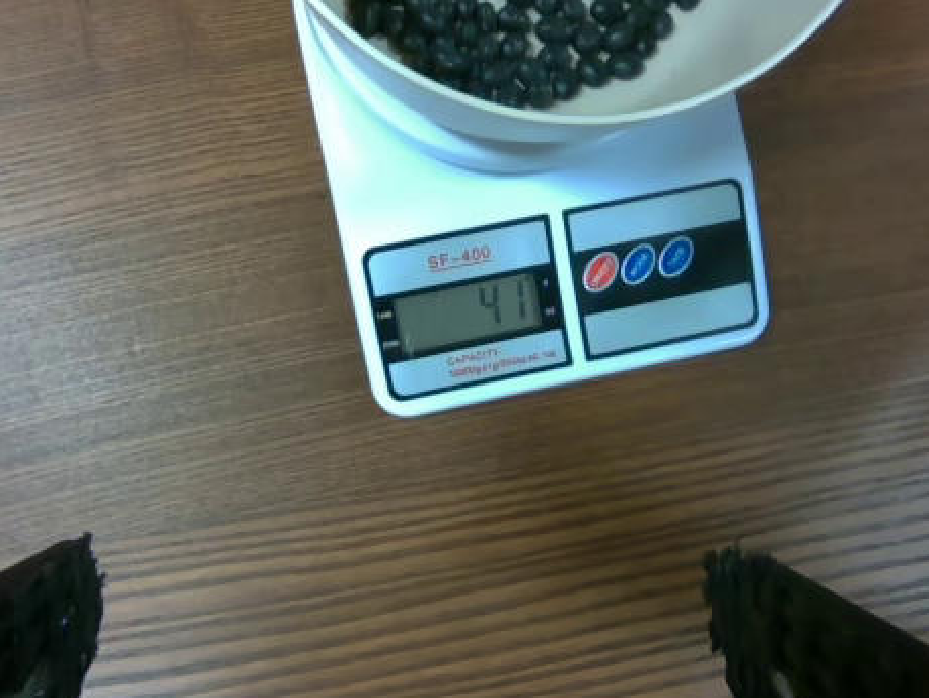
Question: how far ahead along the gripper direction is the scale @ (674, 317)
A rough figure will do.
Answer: 15 centimetres.

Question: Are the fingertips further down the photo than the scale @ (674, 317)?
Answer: Yes.

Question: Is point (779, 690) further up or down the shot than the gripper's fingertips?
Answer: Down.

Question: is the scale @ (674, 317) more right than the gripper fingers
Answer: Yes.

